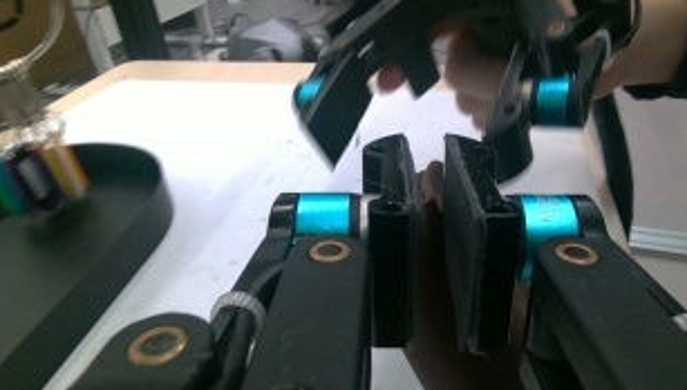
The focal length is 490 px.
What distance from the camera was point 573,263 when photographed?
69mm

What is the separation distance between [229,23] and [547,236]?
9.993 feet

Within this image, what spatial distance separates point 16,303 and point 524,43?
304mm

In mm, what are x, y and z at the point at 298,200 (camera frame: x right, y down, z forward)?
(-8, 1, 94)

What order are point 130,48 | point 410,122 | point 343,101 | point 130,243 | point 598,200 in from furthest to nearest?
1. point 130,48
2. point 410,122
3. point 598,200
4. point 130,243
5. point 343,101

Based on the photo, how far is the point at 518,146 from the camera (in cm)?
14.6

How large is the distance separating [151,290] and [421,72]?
197 mm

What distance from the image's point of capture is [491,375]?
0.107 metres

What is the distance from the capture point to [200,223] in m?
0.340

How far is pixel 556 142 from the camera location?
0.382 meters

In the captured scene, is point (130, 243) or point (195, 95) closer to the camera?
point (130, 243)

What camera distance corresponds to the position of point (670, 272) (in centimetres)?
122.2

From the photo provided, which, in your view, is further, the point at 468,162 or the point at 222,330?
the point at 468,162

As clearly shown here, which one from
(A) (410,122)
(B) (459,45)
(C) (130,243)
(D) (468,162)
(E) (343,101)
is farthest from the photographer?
(A) (410,122)

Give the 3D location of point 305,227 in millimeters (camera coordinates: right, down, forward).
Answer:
(-7, 6, 89)

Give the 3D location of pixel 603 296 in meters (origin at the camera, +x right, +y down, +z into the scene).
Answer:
(0.034, 0.013, 0.062)

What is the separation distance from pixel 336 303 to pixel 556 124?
11.4 centimetres

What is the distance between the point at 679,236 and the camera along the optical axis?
4.343 ft

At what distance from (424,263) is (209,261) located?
0.224 meters

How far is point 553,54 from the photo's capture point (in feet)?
0.493

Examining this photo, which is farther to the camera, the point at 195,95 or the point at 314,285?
the point at 195,95

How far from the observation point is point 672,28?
9.37 inches

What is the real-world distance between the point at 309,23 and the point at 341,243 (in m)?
2.955
